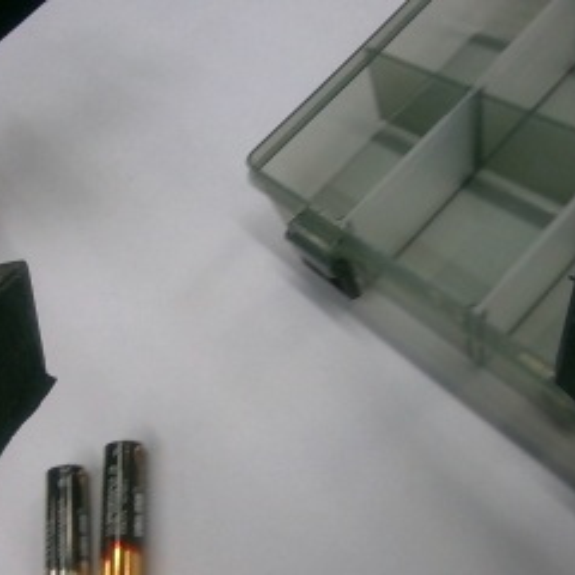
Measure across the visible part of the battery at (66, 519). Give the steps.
True size ~ 1.4 cm
Edges: (46, 519), (87, 519)
Size in pixels = 87 - 46 = 41 px
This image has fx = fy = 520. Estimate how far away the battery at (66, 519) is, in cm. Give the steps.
Depth = focal length * true size / size in pixels = 520 * 1.4 / 41 = 17.8 cm
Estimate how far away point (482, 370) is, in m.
0.17
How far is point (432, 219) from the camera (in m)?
0.20
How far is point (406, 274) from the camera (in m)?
0.15
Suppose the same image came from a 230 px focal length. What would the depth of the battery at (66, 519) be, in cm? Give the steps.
Depth = focal length * true size / size in pixels = 230 * 1.4 / 41 = 7.9 cm
